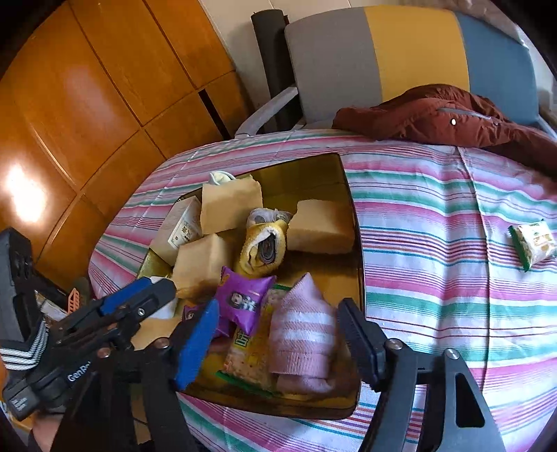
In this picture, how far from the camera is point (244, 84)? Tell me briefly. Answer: The depth at point (244, 84) is 42.6 in.
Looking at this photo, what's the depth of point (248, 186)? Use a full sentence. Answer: In this image, the depth of point (248, 186) is roughly 9.4 in.
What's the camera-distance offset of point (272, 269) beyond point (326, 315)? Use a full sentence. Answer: Along the optical axis, point (272, 269) is offset behind point (326, 315) by 3.0 in.
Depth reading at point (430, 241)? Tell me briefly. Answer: The distance from the camera to point (430, 241) is 7.3 in.
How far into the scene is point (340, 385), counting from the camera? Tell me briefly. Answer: The camera sees point (340, 385) at a depth of 4.5 in.
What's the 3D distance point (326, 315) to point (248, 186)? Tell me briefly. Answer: The estimated distance from point (248, 186) to point (326, 315) is 6.5 in.
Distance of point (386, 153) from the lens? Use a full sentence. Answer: From the viewpoint of this photo, point (386, 153) is 11.0 in away.
